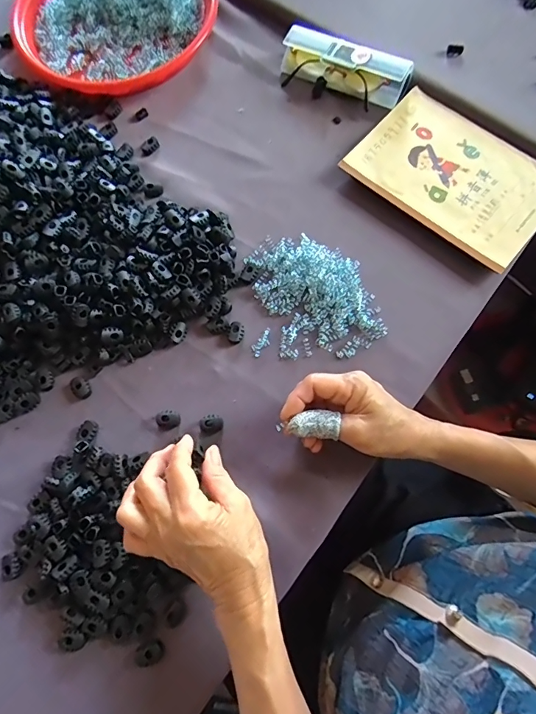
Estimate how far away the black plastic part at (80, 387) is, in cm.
41.4
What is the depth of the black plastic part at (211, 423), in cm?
40.2
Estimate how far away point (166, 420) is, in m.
0.403
